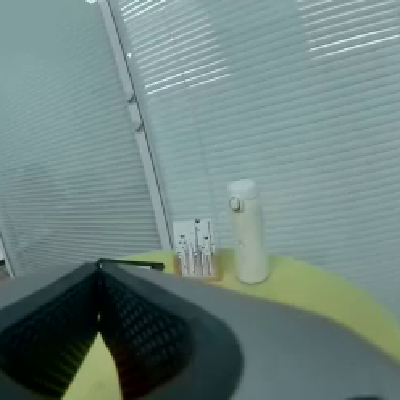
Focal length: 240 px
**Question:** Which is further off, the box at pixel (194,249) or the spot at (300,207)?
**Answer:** The spot at (300,207).

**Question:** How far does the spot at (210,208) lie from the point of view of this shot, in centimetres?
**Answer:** The depth is 74.9 centimetres.

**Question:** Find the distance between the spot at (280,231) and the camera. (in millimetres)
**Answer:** Looks like 728 millimetres.

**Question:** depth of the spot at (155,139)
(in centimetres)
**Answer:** The camera is 69.6 centimetres from the spot at (155,139).

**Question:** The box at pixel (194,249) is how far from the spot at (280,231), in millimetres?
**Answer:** They're about 286 millimetres apart.

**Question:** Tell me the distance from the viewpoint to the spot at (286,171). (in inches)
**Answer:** 26.3 inches.

